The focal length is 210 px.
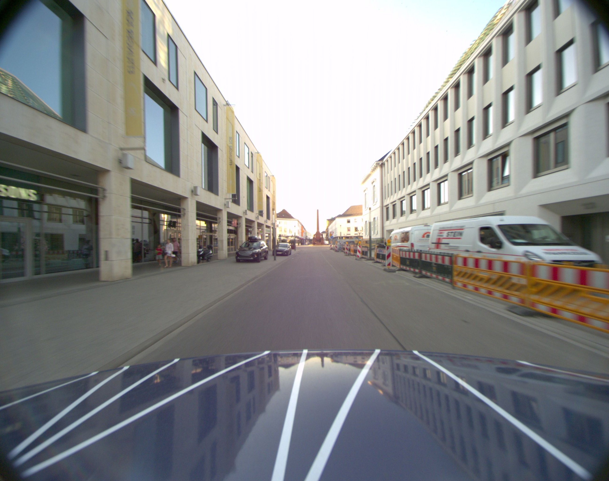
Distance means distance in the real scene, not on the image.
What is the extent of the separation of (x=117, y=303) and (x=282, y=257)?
17.8 m

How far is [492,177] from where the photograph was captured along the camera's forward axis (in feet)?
41.3

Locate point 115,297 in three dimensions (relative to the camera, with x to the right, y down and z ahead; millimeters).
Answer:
(-5844, 1662, 6552)

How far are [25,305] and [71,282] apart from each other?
3.70 m

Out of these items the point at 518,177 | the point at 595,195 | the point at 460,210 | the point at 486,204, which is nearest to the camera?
the point at 595,195

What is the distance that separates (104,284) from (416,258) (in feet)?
40.3

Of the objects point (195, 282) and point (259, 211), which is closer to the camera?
point (195, 282)

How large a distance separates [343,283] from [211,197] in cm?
1261

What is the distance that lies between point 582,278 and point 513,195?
10.1 meters

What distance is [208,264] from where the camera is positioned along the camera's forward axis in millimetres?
15619

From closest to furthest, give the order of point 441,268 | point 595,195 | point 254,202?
point 441,268 < point 595,195 < point 254,202

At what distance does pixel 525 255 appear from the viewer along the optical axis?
6.15 m

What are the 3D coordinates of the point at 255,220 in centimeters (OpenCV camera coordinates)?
(-649, -288, 2748)

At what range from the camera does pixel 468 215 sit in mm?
14054

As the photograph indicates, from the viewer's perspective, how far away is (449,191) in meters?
16.3

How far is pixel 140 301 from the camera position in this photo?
6133mm

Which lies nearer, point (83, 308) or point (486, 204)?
point (83, 308)

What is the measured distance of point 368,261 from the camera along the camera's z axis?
55.8ft

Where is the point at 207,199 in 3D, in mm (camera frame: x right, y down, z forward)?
(-7093, -3106, 15506)

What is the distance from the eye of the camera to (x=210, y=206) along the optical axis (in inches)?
626

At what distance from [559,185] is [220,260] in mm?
20319

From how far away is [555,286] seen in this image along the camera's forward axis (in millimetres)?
3845

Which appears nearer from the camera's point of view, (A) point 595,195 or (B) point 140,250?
(A) point 595,195
